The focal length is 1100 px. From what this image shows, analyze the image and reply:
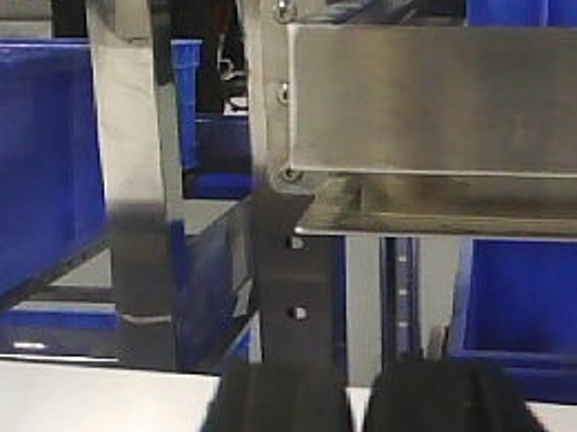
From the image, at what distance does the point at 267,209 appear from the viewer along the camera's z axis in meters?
0.66

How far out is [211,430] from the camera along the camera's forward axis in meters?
0.10

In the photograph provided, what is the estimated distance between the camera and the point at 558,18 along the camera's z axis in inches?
18.97

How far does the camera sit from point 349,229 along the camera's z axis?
0.53 metres

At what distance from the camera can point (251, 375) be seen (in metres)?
0.11

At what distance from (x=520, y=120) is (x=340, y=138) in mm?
83

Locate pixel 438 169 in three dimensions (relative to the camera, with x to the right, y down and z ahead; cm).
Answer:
(6.8, -2.1, 49.8)

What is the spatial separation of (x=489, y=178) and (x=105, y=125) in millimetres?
234

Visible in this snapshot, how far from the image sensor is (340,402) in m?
0.10

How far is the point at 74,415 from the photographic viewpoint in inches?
20.88

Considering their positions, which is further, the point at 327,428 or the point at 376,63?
the point at 376,63

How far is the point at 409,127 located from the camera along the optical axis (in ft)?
1.63

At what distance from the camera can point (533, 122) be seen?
1.586 ft

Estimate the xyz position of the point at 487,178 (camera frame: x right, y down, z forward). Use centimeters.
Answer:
(9.5, -1.8, 52.4)

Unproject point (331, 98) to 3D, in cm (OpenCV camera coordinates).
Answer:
(2.0, -5.4, 50.3)

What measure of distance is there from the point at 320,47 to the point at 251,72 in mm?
143

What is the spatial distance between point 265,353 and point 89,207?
0.28 m

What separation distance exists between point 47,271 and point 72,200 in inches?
2.54

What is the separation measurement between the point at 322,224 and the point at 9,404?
0.568ft
